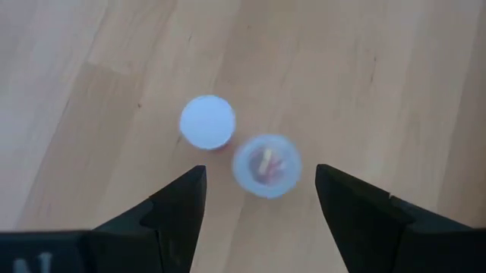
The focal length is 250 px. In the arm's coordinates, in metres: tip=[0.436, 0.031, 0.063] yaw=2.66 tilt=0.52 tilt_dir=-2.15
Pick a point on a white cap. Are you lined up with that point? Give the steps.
White cap: at (208, 120)
Going straight down, the gripper lands at: (262, 176)
Gap right in the image ≈ -0.026 m
Gap up in the image ≈ 0.027 m
Image right, in the arm's axes = (cos(yaw), sin(yaw)) = (cos(2.66), sin(2.66)) = (-0.886, 0.463)
Image up, in the arm's axes = (-sin(yaw), cos(yaw)) = (-0.463, -0.886)
Move = gap right × image right + gap up × image up = -0.026 × (-0.886, 0.463) + 0.027 × (-0.463, -0.886) = (0.011, -0.036) m
New position = tip + move = (0.436, 0.031) + (0.011, -0.036) = (0.447, -0.005) m
Distance to move = √(0.011² + (-0.036)²) = 0.038 m
Lined up (within 0.02 m)? 0.038 ≥ 0.02, so no
